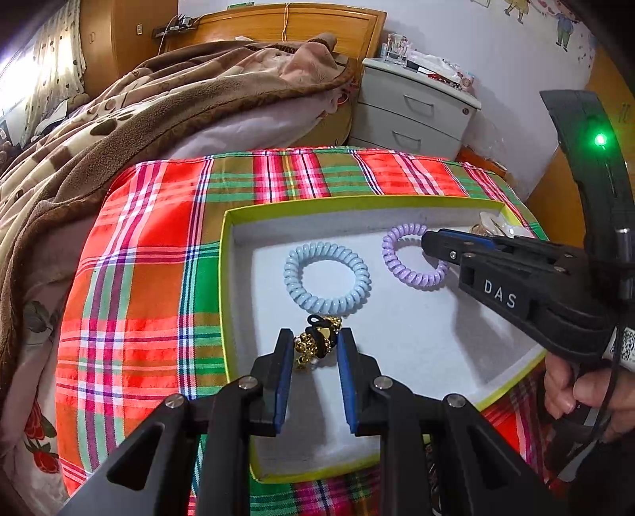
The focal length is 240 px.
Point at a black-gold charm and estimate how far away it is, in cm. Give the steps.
Position in the image: (318, 339)
Edge pixels: (299, 367), (331, 316)
Apparent span = sqrt((331 - 299)^2 + (367 - 316)^2) = 60 px
True span ≈ 3.3 cm
Distance = focal length * true span / apparent span = 240 * 3.3 / 60 = 13.2 cm
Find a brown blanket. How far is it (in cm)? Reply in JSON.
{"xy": [179, 92], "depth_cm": 30.0}
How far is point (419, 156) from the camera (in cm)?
27.8
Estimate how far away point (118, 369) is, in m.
0.11
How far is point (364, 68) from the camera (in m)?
0.57
